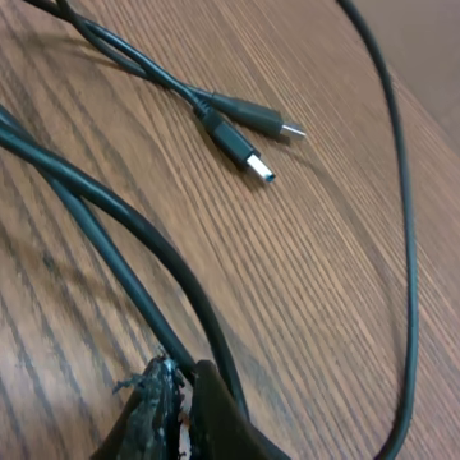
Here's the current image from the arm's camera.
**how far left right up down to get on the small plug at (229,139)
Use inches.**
0.6 inches right and 1.2 inches up.

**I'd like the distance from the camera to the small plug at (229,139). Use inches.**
Roughly 7.2 inches from the viewpoint.

